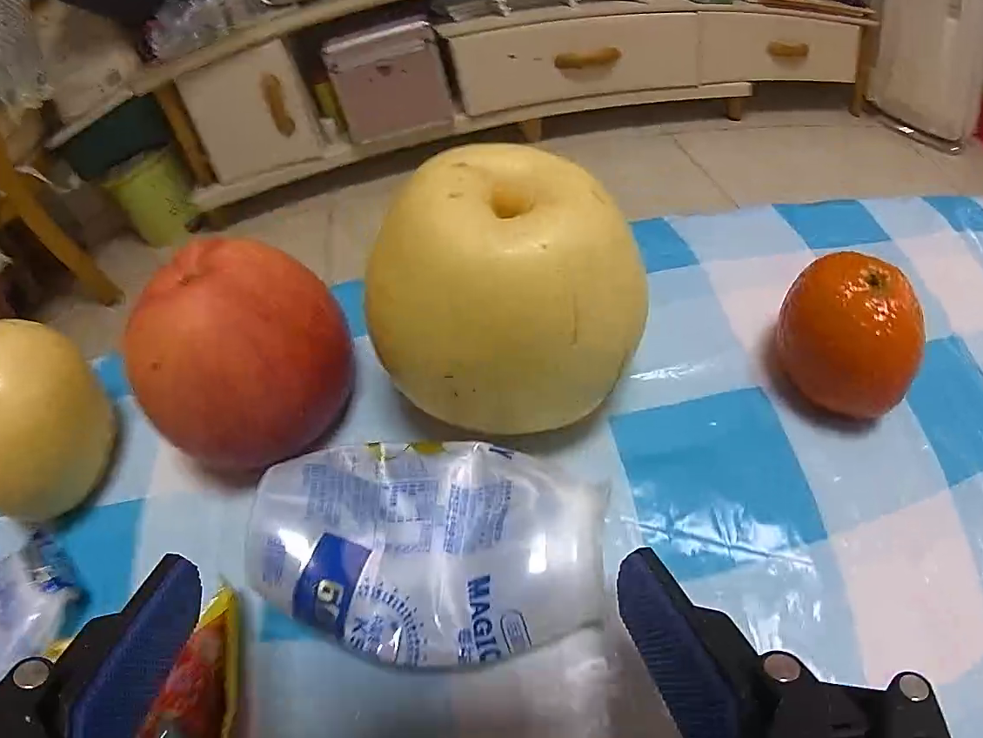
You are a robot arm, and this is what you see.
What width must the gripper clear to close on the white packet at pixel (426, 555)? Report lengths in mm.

59

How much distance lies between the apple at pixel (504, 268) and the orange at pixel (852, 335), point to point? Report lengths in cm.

9.9

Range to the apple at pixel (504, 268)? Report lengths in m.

0.116

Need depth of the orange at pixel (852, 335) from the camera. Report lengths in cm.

10.7

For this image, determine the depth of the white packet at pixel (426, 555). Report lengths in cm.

13.1

